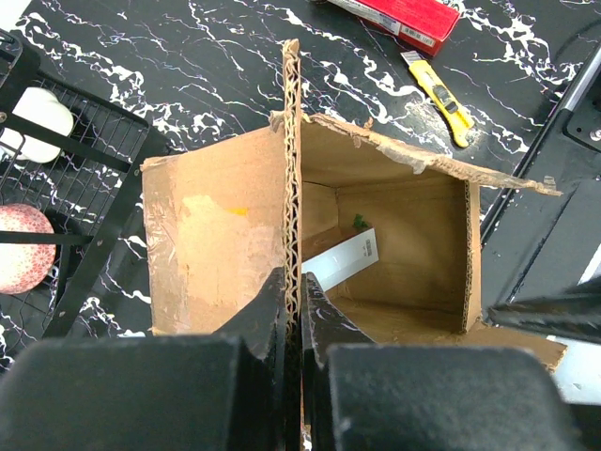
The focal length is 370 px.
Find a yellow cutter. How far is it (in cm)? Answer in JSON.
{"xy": [460, 121], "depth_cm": 46.6}
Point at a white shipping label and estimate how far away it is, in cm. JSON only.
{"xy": [391, 23], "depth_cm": 46.0}
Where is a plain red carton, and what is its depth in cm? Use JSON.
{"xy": [423, 23], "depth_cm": 43.8}
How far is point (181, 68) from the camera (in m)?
0.505
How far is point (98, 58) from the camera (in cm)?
51.5
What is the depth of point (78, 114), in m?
0.511
